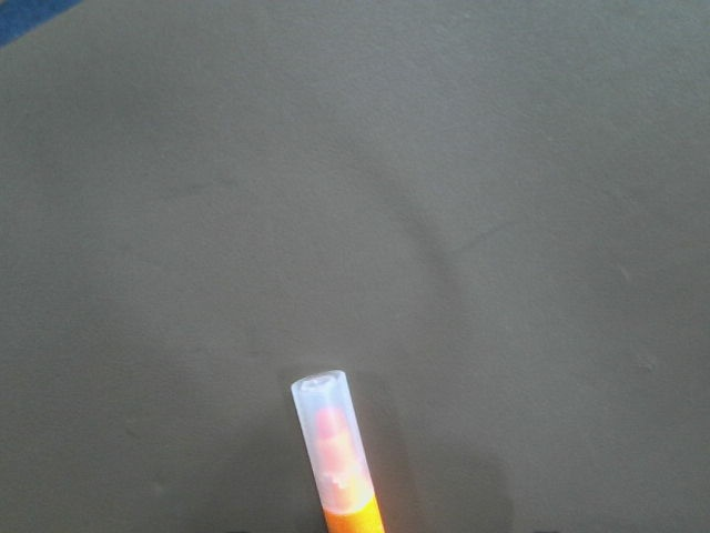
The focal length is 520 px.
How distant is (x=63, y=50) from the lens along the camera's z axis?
0.14 metres

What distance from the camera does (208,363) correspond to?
0.15 metres

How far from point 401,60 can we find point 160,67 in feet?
0.22

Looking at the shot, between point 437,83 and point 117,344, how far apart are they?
0.12 meters

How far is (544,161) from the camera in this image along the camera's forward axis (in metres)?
0.15

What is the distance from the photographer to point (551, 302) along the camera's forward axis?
0.490 ft

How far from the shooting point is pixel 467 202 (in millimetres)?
147

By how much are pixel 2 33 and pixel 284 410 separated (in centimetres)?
13.4

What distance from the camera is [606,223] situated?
5.81 inches

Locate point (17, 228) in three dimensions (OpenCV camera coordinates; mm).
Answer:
(-98, -12, 148)

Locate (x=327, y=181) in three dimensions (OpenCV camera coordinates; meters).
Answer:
(-0.008, -0.025, 0.147)

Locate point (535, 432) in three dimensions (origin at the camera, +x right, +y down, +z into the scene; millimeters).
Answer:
(53, 48, 152)

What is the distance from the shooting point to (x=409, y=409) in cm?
15.2

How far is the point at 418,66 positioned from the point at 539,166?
4.4cm

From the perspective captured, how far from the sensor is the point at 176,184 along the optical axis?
5.80 inches

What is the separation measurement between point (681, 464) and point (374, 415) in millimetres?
93

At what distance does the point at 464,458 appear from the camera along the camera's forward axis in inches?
6.02

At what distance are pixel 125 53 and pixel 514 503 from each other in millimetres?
172
